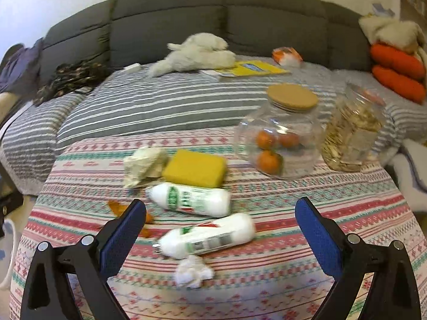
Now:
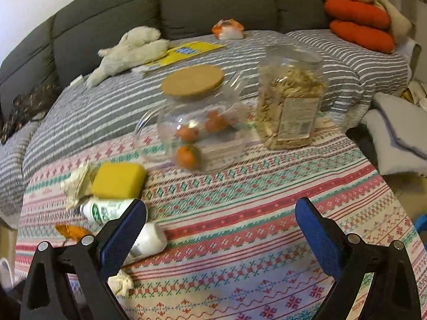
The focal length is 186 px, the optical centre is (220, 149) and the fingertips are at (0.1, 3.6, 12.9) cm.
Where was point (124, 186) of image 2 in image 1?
[211, 176]
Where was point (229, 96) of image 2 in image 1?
[316, 117]
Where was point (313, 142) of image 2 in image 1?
[361, 169]
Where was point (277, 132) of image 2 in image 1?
[342, 155]
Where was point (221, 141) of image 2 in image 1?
[292, 154]
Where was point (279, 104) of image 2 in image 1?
[351, 132]
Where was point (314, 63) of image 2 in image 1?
[378, 104]
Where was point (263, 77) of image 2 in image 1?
[340, 107]
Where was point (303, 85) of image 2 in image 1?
[368, 120]
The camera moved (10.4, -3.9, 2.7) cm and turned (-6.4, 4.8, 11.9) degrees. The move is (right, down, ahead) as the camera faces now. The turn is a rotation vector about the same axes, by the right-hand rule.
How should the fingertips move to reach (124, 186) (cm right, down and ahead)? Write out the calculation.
Same point in image 1: (211, 176)
Lens distortion: too large to triangulate
Depth ≈ 23.4 cm
Right of the camera ≈ -13.6 cm
Down from the camera ≈ 5.3 cm
From the fingertips = (right, down, depth) - fingertips = (-13.6, 5.3, 23.4) - (0.1, 3.6, 12.9) = (-13.7, 1.7, 10.5) cm
Between the fingers? no
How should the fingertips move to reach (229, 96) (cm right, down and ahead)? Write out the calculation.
Same point in image 1: (316, 117)
Lens distortion: too large to triangulate
Depth ≈ 24.0 cm
Right of the camera ≈ 1.2 cm
Down from the camera ≈ -7.1 cm
From the fingertips = (right, down, depth) - fingertips = (1.2, -7.1, 24.0) - (0.1, 3.6, 12.9) = (1.1, -10.7, 11.1) cm
Between the fingers? no
